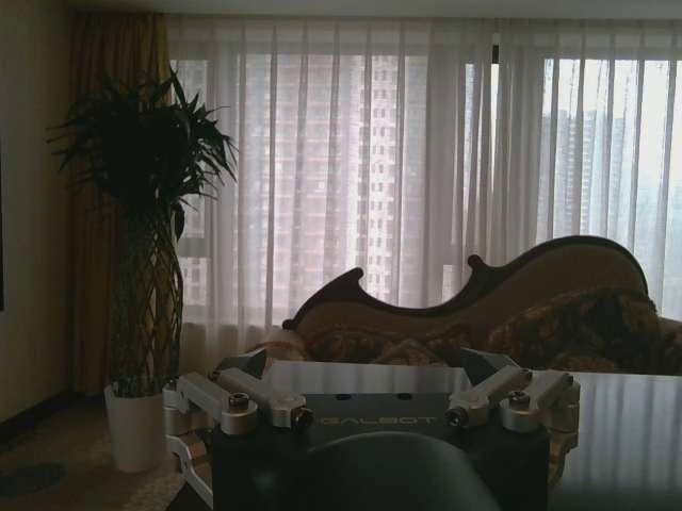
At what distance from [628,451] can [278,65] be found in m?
2.550

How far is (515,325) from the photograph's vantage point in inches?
67.38

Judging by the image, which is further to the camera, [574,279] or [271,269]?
[271,269]

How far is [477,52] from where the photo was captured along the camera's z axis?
97.08 inches

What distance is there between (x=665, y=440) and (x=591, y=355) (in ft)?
4.116

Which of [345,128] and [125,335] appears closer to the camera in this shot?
[125,335]

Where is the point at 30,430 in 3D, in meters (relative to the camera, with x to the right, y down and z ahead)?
(-1.592, 0.870, 2.130)

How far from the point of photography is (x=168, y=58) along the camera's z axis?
2414 mm

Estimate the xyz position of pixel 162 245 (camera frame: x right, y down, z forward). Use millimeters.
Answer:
(-798, -69, 1861)

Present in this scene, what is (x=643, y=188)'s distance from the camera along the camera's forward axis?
2.476m

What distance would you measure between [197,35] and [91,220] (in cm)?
126.2

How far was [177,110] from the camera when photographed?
1620mm

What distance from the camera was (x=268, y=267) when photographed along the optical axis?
2.535 m

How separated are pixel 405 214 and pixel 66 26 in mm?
2187

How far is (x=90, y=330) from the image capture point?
2.401 meters

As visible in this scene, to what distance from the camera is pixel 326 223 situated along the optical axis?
8.289 feet

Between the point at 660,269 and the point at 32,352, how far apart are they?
3.584 meters

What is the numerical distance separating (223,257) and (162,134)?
987 millimetres

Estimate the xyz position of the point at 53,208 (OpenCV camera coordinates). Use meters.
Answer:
(-1.592, -0.292, 2.302)

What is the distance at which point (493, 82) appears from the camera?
2.494 meters
